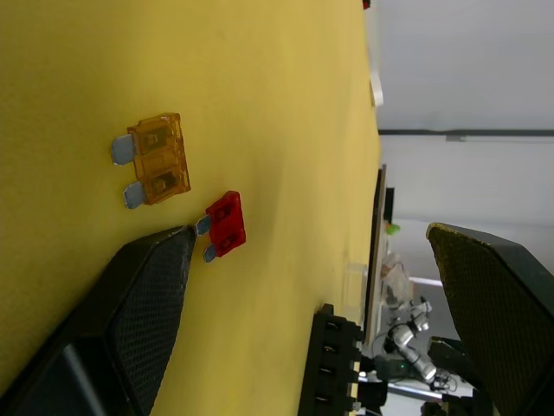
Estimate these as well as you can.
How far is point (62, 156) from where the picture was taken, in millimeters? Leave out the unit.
64
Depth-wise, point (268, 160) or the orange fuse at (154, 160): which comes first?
orange fuse at (154, 160)
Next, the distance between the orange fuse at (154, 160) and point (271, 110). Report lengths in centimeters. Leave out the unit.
8.3
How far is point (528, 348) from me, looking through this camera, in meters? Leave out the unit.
0.060
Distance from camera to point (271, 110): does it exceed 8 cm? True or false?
true
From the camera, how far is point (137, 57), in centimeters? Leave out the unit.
7.8
